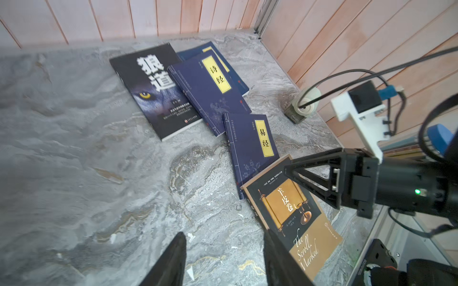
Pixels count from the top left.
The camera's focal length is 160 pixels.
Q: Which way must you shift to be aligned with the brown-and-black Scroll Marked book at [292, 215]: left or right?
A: The answer is right.
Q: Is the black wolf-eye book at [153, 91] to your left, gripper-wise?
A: Yes
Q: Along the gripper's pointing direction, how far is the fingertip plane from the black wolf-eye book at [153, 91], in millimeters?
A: 293mm.
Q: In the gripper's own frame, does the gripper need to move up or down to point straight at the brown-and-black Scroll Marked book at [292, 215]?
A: Shift down.
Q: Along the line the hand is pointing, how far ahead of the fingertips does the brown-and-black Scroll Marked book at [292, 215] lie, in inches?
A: Close to 6.9in.
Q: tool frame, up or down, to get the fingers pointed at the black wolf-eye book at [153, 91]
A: It's up in the gripper's frame.
